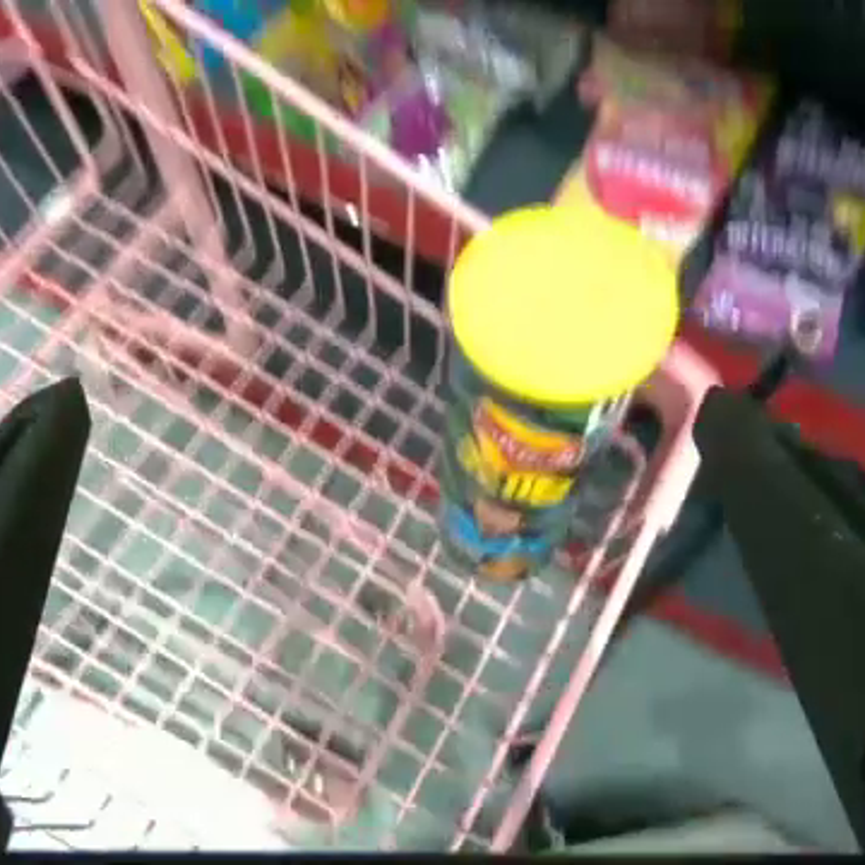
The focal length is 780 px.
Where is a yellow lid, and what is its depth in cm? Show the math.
Location: (561, 289)
Edge pixels: (448, 305), (678, 305)
Size in the image = 678 − 448 = 230 px
Actual size ≈ 7.5 cm
Distance = focal length × actual size ÷ size in the image = 780 × 7.5 ÷ 230 = 25.4 cm
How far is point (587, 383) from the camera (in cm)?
24.3
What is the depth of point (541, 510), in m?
0.325
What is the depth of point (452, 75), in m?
0.673
